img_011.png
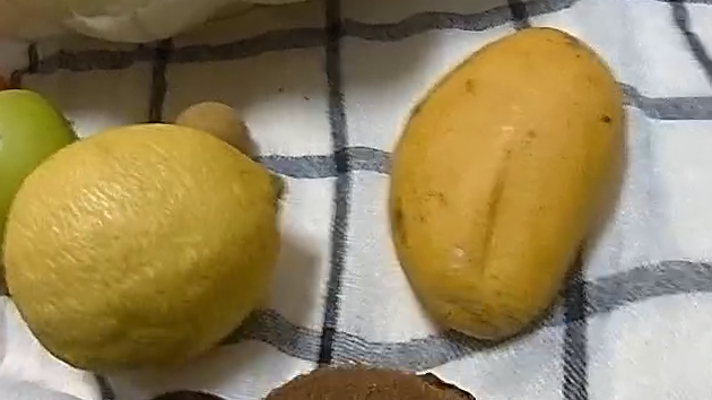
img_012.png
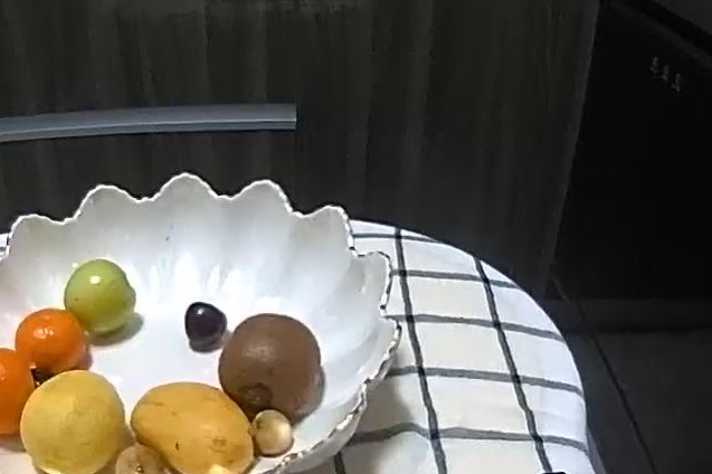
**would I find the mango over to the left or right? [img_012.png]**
left

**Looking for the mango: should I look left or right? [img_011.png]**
right

